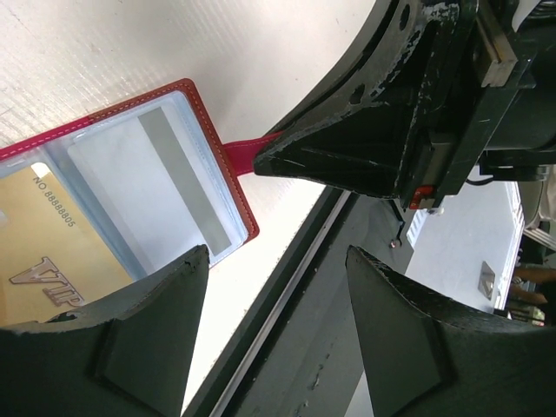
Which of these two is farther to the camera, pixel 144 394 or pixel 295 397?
pixel 295 397

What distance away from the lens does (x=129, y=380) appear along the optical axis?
2.88 inches

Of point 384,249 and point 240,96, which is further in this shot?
point 384,249

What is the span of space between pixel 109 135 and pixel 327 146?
0.346 feet

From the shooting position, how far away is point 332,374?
30.1 centimetres

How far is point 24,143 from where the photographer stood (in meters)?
0.14

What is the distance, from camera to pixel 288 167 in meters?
0.19

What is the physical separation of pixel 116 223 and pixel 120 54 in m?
0.09

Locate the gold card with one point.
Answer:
(52, 251)

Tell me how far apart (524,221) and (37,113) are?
3.452ft

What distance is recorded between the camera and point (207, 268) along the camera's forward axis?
0.15 metres

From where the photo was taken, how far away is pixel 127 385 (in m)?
0.07

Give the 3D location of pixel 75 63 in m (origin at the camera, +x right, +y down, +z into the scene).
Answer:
(-0.095, -0.070, 0.157)

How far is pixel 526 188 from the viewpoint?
903 millimetres

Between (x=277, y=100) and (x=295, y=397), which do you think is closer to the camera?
(x=277, y=100)

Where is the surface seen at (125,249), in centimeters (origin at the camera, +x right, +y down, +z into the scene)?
(-7.6, 1.8, 16.8)

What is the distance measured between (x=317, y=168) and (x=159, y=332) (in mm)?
123

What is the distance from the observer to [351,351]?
1.049 feet
